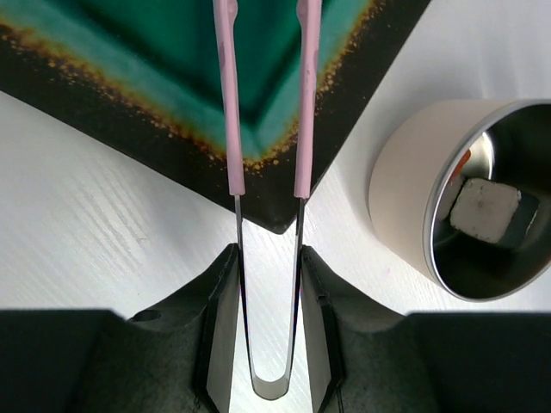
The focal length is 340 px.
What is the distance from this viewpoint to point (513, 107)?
159 mm

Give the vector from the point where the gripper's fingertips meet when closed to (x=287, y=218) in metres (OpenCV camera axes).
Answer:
(0.007, -0.015, 0.033)

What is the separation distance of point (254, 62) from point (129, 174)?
8.7 cm

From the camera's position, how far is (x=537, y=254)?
0.213 meters

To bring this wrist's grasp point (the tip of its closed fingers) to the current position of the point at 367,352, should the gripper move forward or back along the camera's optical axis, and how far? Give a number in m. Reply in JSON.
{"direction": "back", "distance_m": 0.101}

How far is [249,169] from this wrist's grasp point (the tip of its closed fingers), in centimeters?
5.0

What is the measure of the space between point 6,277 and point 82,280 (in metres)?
0.035

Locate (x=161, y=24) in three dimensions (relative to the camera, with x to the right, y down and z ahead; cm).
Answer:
(-5.3, -8.5, 15.2)

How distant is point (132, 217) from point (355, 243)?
0.475ft

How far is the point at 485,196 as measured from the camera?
0.736 ft

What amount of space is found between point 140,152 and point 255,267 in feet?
0.336

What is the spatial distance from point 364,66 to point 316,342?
143mm

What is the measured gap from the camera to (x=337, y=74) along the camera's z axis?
17.4cm

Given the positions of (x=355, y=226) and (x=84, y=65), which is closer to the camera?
(x=84, y=65)

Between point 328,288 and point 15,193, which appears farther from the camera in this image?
point 15,193

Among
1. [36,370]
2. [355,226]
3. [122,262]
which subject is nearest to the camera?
[36,370]

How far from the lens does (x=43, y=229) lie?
171mm

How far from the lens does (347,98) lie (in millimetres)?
175

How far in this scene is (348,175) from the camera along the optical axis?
216 mm

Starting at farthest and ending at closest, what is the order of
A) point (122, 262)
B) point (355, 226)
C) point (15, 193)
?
1. point (355, 226)
2. point (122, 262)
3. point (15, 193)

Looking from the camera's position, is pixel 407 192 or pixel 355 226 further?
pixel 355 226

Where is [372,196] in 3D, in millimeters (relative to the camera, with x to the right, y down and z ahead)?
(62, -8, 216)

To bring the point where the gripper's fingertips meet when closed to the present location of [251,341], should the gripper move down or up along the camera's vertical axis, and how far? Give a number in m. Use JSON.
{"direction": "down", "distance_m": 0.073}

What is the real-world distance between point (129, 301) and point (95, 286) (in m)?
0.021

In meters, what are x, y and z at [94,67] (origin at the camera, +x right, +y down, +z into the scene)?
(-0.079, -0.061, 0.143)

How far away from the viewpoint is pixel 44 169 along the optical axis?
163mm

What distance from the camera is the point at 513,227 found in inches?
8.30
